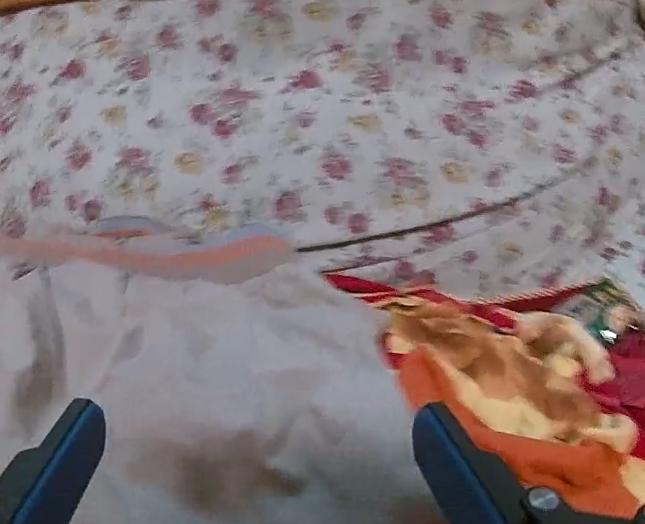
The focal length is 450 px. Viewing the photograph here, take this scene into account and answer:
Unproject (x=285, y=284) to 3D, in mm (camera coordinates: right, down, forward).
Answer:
(-26, 15, 307)

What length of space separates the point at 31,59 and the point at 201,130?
23.7cm

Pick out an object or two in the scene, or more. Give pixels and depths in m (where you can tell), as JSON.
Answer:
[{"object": "large pale grey-pink garment", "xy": [145, 370]}, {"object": "floral bedspread", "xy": [276, 101], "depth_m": 0.428}, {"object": "dark cable", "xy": [447, 220]}]

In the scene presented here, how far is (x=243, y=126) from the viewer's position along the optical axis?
417 mm

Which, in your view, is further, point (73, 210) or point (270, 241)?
point (73, 210)

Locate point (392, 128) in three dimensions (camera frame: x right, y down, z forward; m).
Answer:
(0.073, -0.134, 0.433)

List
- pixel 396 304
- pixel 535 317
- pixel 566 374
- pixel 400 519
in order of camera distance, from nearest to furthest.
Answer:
pixel 400 519, pixel 566 374, pixel 535 317, pixel 396 304

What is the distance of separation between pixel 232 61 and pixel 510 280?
369 mm

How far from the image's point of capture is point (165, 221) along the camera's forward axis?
0.402 meters

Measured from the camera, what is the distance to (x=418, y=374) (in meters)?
0.274

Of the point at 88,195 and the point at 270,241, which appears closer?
the point at 270,241

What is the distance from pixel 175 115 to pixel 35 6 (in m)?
0.246

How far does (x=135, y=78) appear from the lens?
16.27 inches

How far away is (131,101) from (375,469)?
0.410m

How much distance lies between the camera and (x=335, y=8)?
16.66 inches

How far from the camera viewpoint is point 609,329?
1.112ft

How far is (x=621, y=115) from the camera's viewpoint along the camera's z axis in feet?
1.443

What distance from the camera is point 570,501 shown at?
20.5cm
